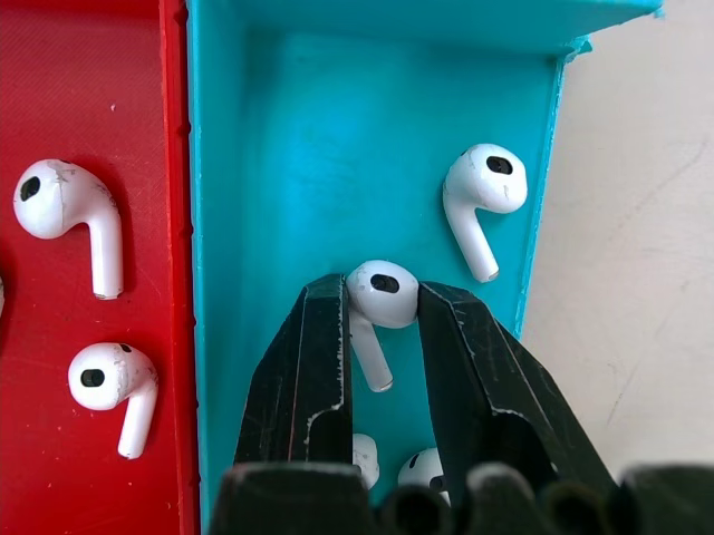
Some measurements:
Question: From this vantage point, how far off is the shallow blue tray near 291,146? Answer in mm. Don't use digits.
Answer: One hundred one millimetres

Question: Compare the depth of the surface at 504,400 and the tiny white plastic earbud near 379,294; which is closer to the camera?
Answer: The surface at 504,400

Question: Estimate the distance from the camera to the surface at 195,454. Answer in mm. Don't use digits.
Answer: Eighty-seven millimetres

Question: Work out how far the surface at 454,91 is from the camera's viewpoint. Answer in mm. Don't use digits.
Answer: Ninety-nine millimetres

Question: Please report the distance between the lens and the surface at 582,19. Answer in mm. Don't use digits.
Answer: Seventy-six millimetres

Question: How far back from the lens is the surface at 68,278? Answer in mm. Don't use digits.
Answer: One hundred five millimetres

